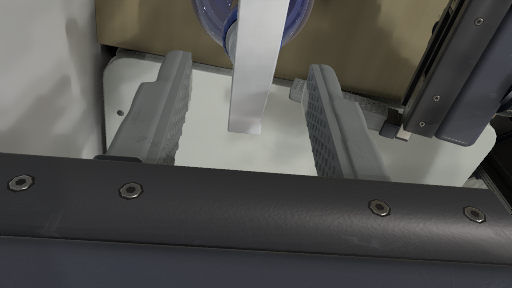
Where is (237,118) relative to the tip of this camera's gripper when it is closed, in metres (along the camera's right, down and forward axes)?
(-0.007, 0.016, 0.024)

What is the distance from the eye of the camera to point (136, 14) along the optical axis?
308 mm

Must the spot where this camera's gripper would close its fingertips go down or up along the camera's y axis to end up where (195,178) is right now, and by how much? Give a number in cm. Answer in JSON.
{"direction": "down", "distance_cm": 3.7}

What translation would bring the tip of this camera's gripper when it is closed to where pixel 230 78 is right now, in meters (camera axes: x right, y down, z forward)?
(-0.021, -0.031, 0.173)

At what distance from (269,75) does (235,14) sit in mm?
51

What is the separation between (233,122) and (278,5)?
0.07 metres

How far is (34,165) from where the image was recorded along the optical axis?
0.241ft

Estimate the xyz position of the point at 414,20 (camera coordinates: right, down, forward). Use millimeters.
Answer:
(138, -107, 313)

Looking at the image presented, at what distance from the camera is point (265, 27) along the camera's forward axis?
132 millimetres

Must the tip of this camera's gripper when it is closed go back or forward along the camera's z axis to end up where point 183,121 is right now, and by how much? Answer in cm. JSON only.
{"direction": "back", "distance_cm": 2.2}

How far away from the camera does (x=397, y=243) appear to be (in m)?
0.07

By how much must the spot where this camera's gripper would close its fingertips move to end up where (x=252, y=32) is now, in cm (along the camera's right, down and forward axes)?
(0.2, -1.2, -2.7)

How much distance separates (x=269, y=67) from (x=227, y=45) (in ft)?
0.16

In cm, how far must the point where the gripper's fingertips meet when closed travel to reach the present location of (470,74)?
14.7

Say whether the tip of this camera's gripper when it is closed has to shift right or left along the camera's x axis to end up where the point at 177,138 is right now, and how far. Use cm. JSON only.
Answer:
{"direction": "left", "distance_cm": 2.5}

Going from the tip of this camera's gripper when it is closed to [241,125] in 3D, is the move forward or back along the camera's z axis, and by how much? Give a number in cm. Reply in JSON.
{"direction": "forward", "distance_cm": 2.7}

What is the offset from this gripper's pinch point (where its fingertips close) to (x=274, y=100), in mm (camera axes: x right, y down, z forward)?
(21, -13, 188)

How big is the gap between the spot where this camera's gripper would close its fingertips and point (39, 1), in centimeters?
15.0

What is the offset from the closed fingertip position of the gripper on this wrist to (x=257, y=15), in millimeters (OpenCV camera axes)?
(3, -16, -32)

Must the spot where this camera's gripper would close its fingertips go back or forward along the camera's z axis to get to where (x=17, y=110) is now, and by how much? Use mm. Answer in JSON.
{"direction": "forward", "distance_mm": 51}
